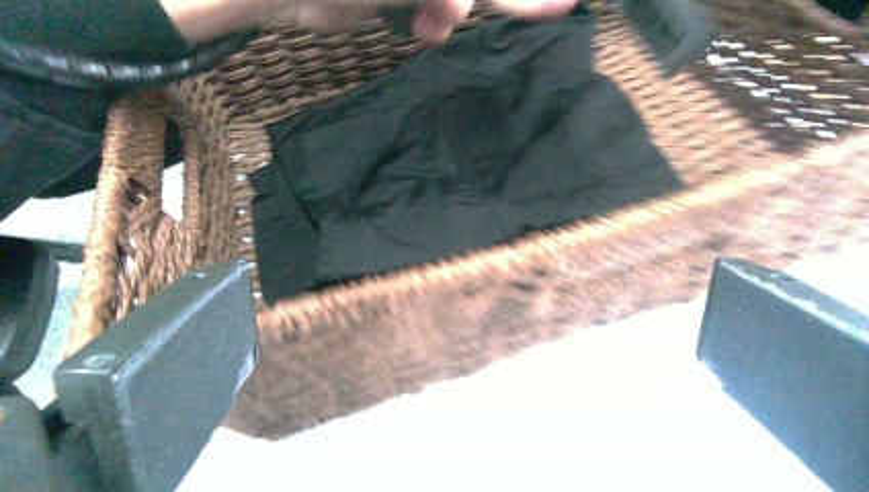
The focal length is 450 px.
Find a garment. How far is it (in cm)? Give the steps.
Pixel: (486, 148)
Edges: (254, 201), (621, 96)
Size in the image = sqrt((621 - 254)**2 + (201 - 96)**2) = 382 px
True size ~ 25.7 cm
Distance from the camera = focal length * true size / size in the image = 450 * 25.7 / 382 = 30.3 cm
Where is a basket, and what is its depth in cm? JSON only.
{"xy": [755, 119], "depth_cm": 30.5}
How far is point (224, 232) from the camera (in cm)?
26.1
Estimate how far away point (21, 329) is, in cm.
22.7
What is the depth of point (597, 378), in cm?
22.5
